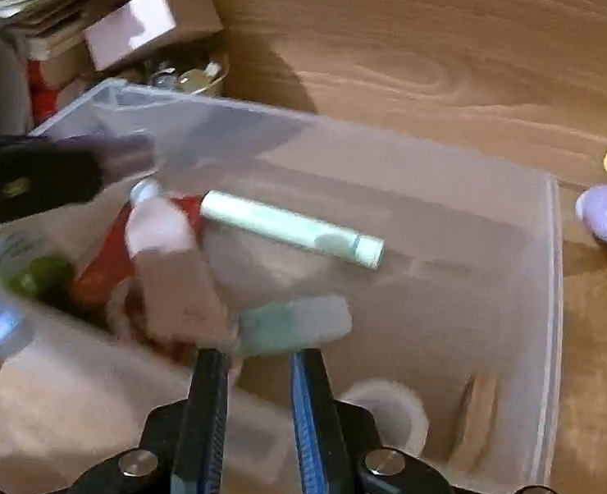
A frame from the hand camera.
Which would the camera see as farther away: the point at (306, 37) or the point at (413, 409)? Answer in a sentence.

That's the point at (306, 37).

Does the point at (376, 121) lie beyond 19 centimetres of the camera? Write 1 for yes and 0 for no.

1

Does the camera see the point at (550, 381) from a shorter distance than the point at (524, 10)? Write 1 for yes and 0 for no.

1

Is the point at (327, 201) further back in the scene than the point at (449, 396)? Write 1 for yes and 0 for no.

1

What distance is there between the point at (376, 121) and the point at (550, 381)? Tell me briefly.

About 26.8 centimetres, straight-line.

